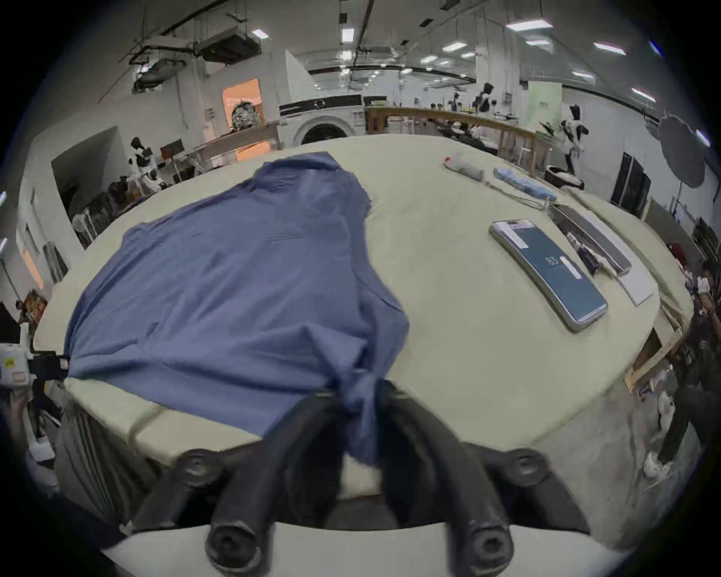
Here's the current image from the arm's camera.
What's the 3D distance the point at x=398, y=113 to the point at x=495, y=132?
~347.1cm.

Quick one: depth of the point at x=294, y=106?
~106.0cm.

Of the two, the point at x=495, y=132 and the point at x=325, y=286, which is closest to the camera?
The point at x=325, y=286.

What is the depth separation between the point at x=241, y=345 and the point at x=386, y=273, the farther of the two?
~5.1cm.

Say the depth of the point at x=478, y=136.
~298.0cm.

